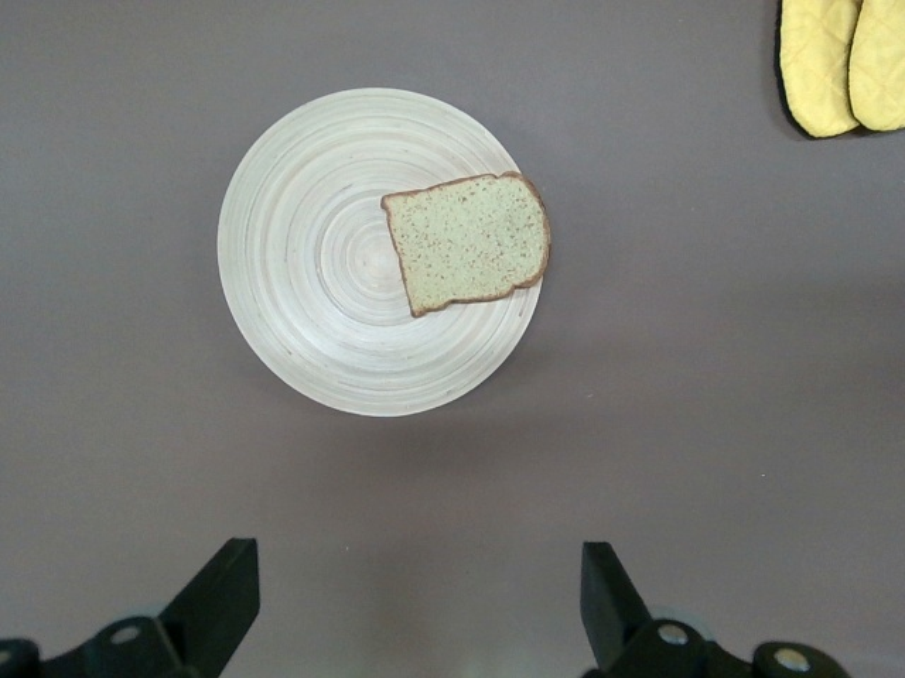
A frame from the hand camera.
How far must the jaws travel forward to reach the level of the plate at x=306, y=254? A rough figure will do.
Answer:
374 millimeters.
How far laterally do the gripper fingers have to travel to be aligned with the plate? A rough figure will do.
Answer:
Left 135 millimeters.
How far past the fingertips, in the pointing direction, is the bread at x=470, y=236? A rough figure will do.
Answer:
341 millimeters.
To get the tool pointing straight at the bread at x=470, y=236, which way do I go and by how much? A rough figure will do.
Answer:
Right 22 millimeters, up 130 millimeters.
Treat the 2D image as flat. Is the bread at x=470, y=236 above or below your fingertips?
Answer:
Above.
